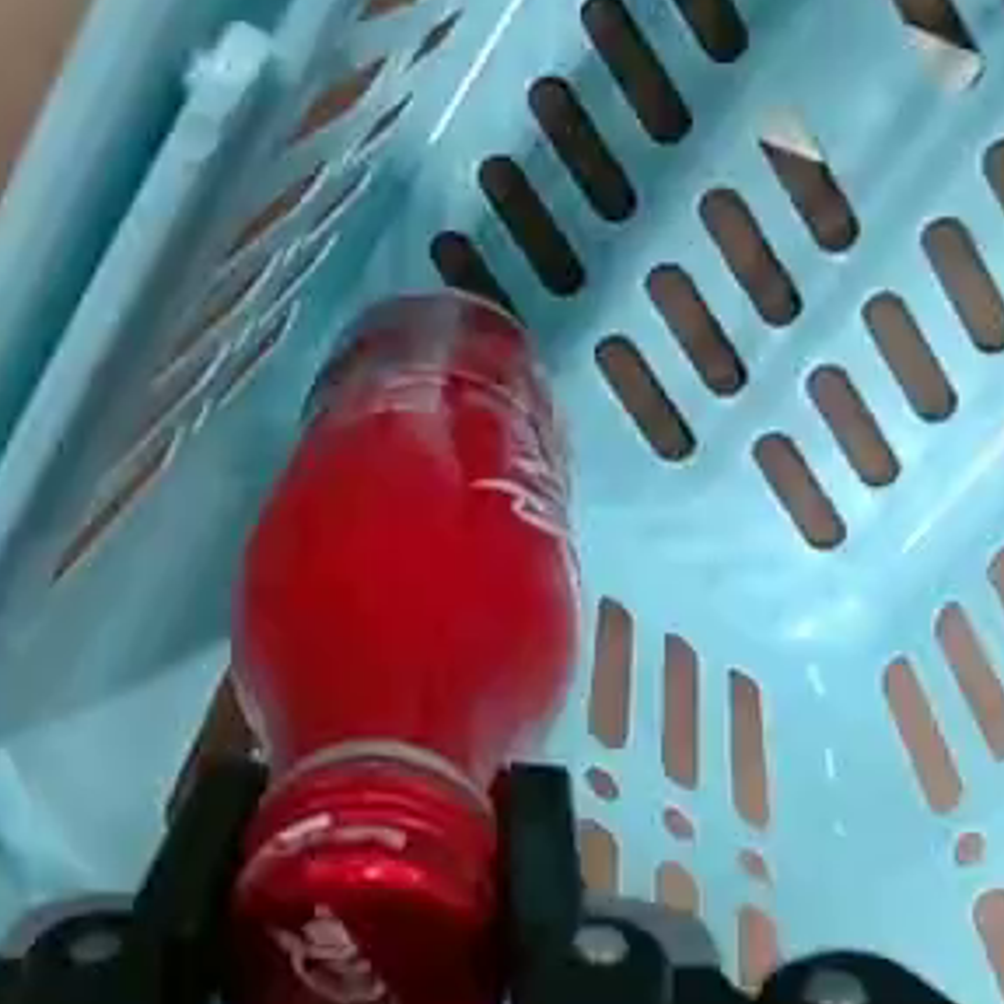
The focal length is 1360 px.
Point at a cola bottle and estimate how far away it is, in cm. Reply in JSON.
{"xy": [404, 578], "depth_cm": 17.6}
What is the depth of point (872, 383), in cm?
32.8
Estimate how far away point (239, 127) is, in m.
0.145
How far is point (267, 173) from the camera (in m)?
0.162
